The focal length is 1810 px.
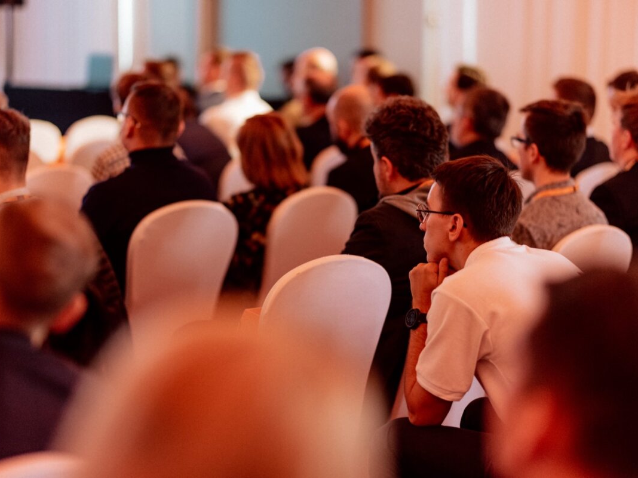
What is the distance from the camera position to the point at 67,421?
115 inches

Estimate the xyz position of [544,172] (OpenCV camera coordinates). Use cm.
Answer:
(86, -25, 690)

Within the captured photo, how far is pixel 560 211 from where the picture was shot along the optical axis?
6.56 metres

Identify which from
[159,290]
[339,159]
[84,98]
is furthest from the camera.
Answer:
[84,98]

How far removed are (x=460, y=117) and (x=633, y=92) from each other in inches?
74.6

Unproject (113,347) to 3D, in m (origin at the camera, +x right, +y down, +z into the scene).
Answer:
(-0.62, 0.33, 5.48)

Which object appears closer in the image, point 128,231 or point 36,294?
point 36,294

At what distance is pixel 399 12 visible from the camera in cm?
1973

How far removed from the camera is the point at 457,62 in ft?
60.7

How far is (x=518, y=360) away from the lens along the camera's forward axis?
2.15 metres

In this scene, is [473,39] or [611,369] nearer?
[611,369]

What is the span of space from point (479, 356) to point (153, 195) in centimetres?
358

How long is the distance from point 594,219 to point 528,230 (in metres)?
0.31

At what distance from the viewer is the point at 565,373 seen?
2.03 metres

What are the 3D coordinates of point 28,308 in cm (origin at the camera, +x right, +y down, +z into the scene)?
(-48, 12, 300)

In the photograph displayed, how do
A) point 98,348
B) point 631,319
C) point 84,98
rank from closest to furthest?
point 631,319
point 98,348
point 84,98

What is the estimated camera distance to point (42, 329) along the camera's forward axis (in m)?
3.12

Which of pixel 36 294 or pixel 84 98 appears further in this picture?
pixel 84 98

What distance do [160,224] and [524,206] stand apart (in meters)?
1.36

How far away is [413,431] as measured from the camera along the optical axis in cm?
441

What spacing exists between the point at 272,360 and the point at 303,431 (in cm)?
8

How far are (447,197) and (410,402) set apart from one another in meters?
0.56

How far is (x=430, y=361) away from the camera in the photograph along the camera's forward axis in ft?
13.7
